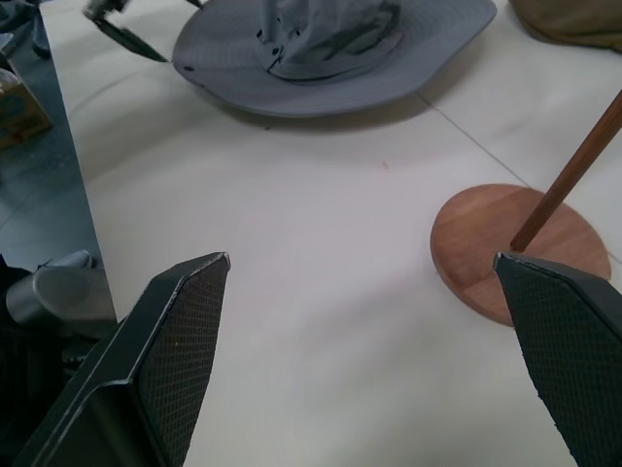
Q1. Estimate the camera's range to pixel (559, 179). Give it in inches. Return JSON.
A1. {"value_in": 8.5}

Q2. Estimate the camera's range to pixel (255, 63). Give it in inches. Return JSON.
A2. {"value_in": 17.8}

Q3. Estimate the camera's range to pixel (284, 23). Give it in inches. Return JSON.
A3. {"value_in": 16.0}

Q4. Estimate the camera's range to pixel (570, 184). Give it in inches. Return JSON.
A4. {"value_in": 8.3}

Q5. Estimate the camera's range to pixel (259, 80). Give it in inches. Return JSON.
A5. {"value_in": 17.1}

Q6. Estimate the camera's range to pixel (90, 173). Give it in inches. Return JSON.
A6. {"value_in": 15.3}

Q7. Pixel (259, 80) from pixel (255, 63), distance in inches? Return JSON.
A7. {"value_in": 1.3}

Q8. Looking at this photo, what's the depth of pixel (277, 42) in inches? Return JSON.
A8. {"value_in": 16.7}

